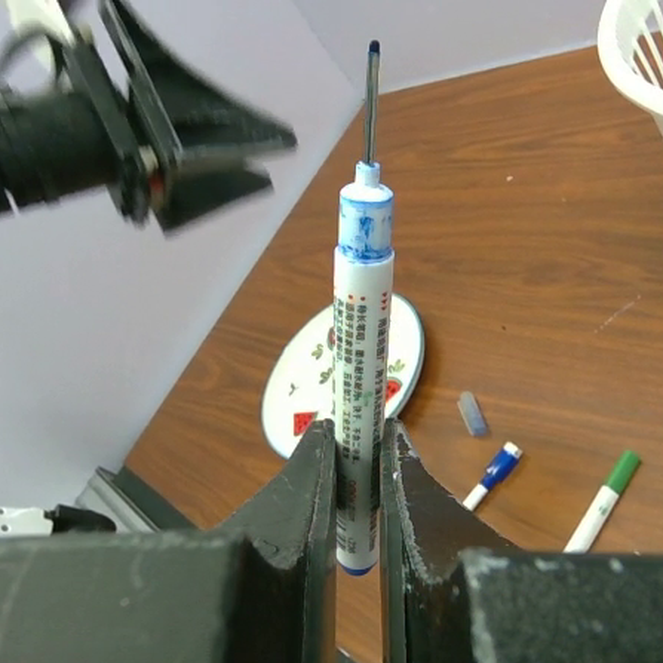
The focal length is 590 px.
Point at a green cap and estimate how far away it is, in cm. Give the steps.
Position in the image: (622, 473)
Endpoints: (613, 488), (634, 453)
Apparent size = √((634 - 613)² + (488 - 453)²) = 41 px
Physical size ≈ 2.9 cm
Depth = focal length · physical size / apparent size = 590 · 2.9 / 41 = 41.7 cm
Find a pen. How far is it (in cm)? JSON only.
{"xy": [582, 545], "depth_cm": 3.4}
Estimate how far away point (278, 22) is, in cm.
87.8
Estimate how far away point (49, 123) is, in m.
0.301
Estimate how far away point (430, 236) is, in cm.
67.2
